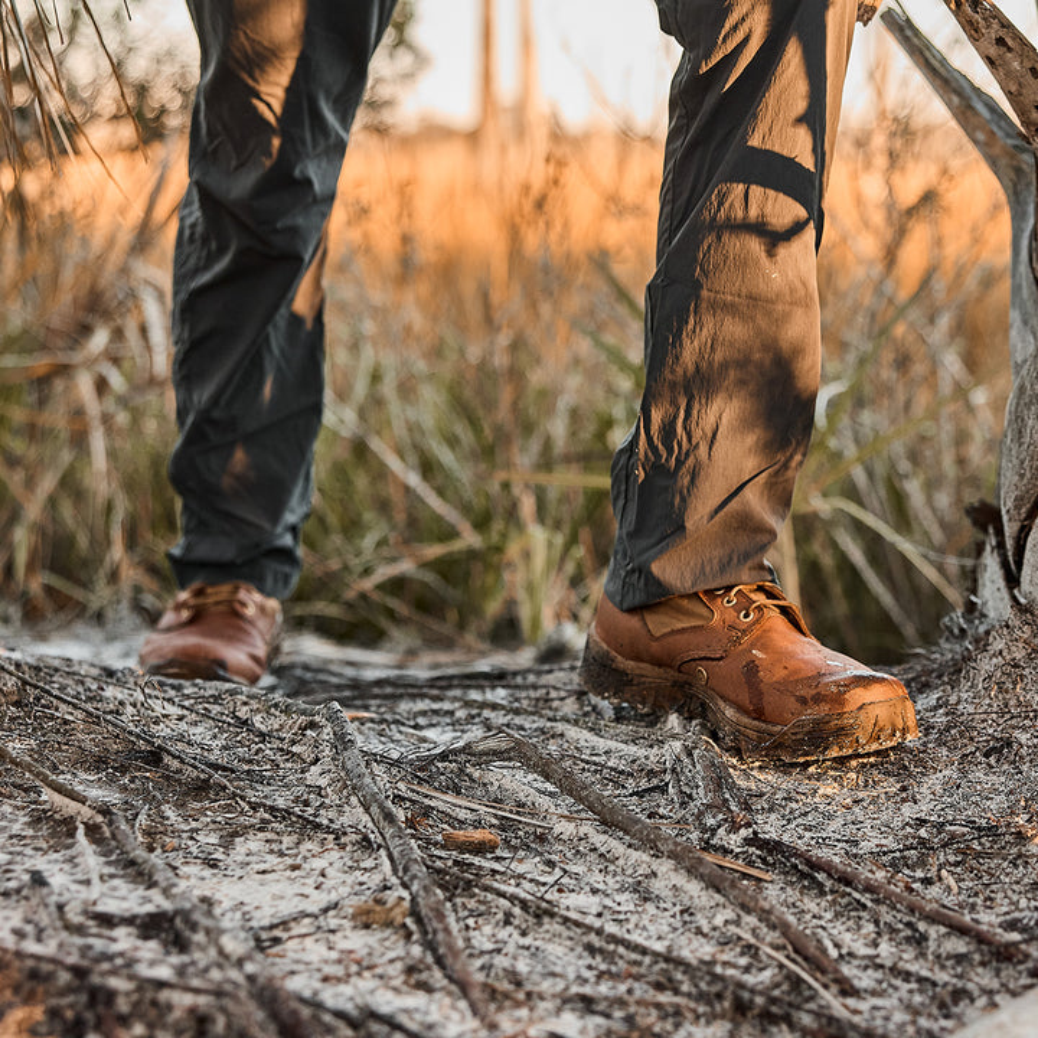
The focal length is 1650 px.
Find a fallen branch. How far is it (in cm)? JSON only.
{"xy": [665, 848], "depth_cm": 101.6}
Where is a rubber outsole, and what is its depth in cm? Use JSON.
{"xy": [738, 724], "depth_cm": 121.6}
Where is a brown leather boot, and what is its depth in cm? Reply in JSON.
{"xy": [746, 673], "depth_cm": 122.0}
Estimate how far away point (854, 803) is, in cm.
111.4
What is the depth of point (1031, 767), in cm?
114.6
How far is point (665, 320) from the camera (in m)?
1.235
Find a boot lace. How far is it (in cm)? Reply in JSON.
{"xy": [760, 601], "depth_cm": 125.7}
